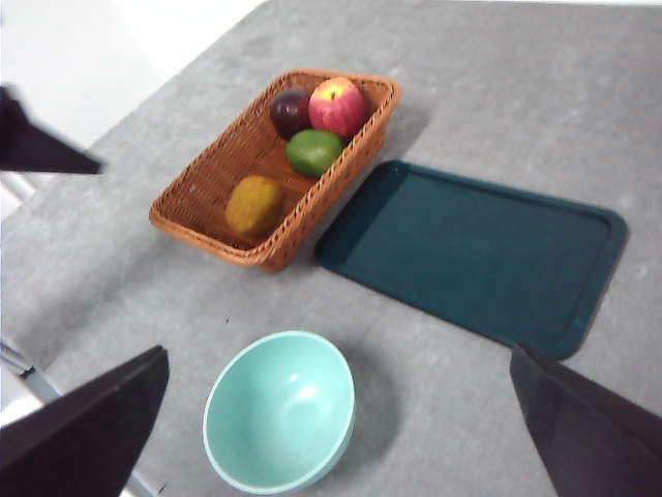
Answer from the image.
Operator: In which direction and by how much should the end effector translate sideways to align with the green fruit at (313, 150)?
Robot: left 2.8cm
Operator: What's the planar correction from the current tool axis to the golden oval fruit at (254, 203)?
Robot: left 9.2cm; down 6.7cm
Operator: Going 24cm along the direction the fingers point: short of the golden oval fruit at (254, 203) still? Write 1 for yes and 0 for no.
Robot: 1
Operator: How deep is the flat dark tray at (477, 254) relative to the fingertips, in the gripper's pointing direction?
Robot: approximately 30.7cm
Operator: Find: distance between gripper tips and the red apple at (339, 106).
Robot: approximately 44.9cm
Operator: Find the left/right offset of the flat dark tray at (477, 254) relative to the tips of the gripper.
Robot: right 13.1cm
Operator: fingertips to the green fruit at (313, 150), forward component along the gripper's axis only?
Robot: approximately 42.0cm
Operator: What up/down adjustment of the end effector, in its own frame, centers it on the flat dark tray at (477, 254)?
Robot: down 9.5cm
